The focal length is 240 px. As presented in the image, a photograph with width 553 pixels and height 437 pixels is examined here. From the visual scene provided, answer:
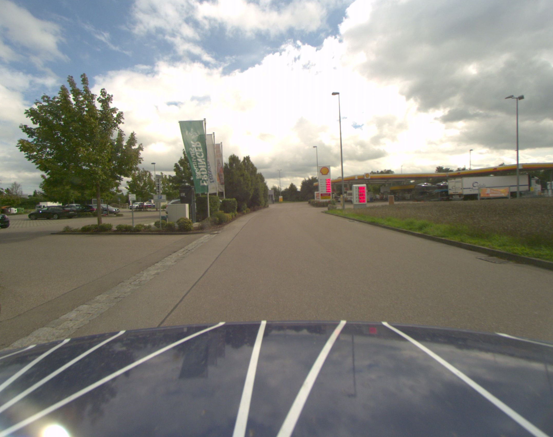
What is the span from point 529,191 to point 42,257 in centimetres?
6180

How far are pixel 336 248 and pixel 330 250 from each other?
432 mm

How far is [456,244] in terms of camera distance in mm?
7567

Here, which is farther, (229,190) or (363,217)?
(229,190)

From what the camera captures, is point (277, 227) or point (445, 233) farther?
point (277, 227)

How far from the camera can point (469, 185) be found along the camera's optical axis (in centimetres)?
4138

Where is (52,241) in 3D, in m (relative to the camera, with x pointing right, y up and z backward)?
(-10.07, -1.04, -10.09)

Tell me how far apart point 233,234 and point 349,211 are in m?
13.3

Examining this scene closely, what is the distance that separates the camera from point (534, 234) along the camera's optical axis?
692cm

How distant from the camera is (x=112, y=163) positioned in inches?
481

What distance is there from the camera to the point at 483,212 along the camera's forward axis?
39.8ft

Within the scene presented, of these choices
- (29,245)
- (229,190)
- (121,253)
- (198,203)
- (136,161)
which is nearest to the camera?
(121,253)

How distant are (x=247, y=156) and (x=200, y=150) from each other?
16.8m

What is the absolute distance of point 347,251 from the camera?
745 centimetres

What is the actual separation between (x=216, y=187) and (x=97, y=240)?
340 inches

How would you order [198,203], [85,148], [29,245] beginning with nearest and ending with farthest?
[29,245] → [85,148] → [198,203]

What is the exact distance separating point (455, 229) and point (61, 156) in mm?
17111

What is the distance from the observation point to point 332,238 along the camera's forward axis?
9.82 m

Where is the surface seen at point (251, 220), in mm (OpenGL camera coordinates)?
(-2083, -95, -19104)

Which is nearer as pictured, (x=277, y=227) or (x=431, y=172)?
(x=277, y=227)

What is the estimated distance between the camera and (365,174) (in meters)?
48.2

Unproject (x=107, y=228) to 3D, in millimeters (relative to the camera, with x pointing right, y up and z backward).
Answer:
(-8518, -510, -11385)

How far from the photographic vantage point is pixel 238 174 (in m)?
22.9
